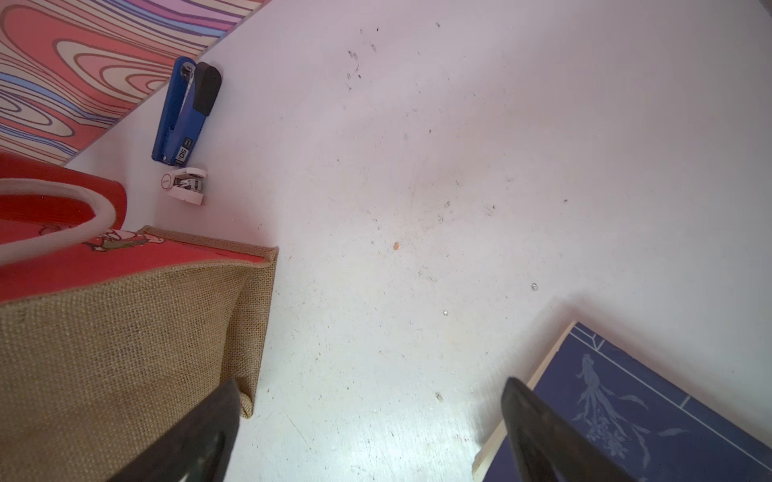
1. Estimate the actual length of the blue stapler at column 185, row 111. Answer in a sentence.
The longest measurement of the blue stapler at column 185, row 111 is around 15.0 centimeters.
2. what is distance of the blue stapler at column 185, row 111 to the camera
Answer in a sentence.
The blue stapler at column 185, row 111 lies at roughly 39.8 centimeters from the camera.
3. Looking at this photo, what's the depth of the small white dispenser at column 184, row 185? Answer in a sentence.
The small white dispenser at column 184, row 185 lies at roughly 39.0 centimeters from the camera.
